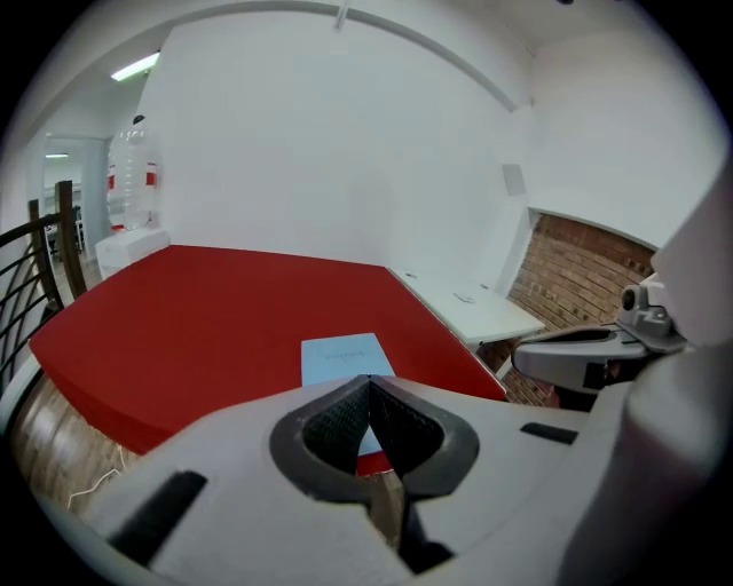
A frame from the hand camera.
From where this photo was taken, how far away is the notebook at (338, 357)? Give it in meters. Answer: Roughly 0.310m
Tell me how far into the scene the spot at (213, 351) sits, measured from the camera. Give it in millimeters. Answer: Roughly 244mm
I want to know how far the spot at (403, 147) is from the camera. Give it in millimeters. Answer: Roughly 706mm
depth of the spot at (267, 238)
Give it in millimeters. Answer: Roughly 759mm
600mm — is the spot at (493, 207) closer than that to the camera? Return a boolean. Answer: False
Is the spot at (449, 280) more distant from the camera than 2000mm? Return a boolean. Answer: False
